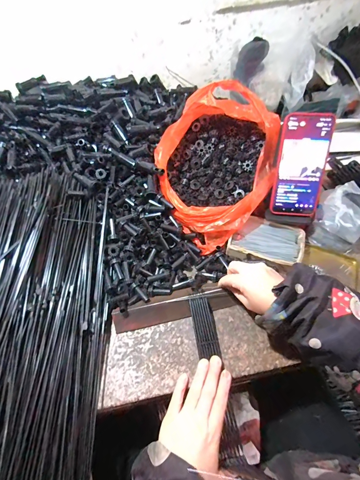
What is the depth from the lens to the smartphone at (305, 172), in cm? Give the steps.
Edge pixels: (311, 112), (293, 217)
True span parallel to the image plane ≈ 18.0 cm
Span in pixels = √((311 − 293)² + (217 − 112)²) = 107 px
Focal length ≈ 250 px
Distance = focal length × true span / span in pixels = 250 × 18.0 / 107 = 42.1 cm
